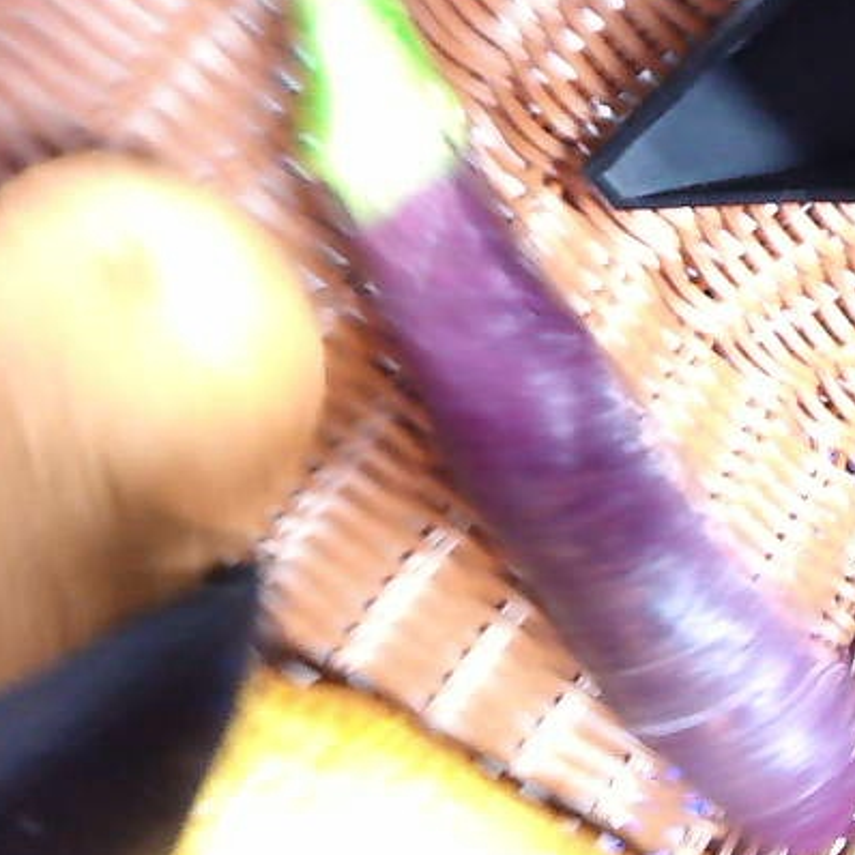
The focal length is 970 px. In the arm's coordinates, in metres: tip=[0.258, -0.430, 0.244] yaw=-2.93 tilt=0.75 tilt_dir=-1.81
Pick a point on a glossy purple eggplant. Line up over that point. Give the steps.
Glossy purple eggplant: pixel (600, 516)
Going straight down, the gripper lands at: (486, 607)
Gap right in the picture ≈ 0.023 m
Gap up in the picture ≈ 0.017 m
Picture right, in the arm's axes = (cos(yaw), sin(yaw)) = (cos(-2.93), sin(-2.93)) = (-0.978, -0.210)
Picture up, in the arm's axes = (-sin(yaw), cos(yaw)) = (0.210, -0.978)
Move = gap right × picture right + gap up × picture up = 0.023 × (-0.978, -0.210) + 0.017 × (0.210, -0.978) = (-0.019, -0.021) m
Target = tip + move = (0.258, -0.430) + (-0.019, -0.021) = (0.239, -0.451) m
Distance to move = √((-0.019)² + (-0.021)²) = 0.028 m
Lined up already (within 0.02 m)? 0.028 ≥ 0.02, so no
